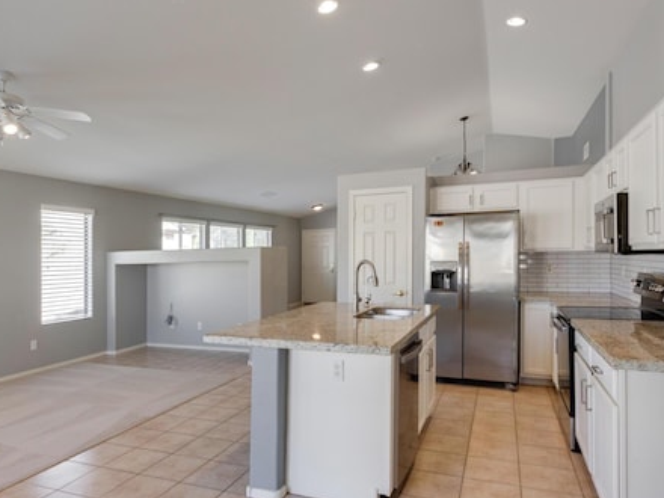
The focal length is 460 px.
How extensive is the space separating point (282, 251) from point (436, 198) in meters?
2.28

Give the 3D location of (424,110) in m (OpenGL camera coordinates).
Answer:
(1.06, 1.59, -5.26)

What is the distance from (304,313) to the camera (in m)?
3.32

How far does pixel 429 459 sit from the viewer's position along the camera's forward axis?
3.00 meters

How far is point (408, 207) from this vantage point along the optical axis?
457 cm

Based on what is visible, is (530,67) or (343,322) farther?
(530,67)

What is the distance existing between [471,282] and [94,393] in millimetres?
3899

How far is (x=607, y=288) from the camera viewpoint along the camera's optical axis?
4.84m

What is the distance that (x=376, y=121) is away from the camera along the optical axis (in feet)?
17.5

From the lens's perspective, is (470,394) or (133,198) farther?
(133,198)

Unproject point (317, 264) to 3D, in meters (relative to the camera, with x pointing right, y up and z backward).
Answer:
(-0.36, -0.39, -11.22)

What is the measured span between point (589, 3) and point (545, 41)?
20.6 inches

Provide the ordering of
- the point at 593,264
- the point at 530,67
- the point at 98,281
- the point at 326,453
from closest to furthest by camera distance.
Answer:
the point at 326,453
the point at 530,67
the point at 593,264
the point at 98,281

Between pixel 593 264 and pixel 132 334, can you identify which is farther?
pixel 132 334

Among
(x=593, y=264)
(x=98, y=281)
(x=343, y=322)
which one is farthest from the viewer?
(x=98, y=281)

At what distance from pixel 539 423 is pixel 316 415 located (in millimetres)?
2148

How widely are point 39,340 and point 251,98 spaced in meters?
3.82

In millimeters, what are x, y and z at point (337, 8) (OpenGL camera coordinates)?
(32, 1569, -2966)

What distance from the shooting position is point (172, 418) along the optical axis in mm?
3764

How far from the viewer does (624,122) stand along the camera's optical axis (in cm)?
369

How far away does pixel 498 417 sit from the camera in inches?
150

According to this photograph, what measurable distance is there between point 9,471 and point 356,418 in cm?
226

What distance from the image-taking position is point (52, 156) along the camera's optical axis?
4.69 metres
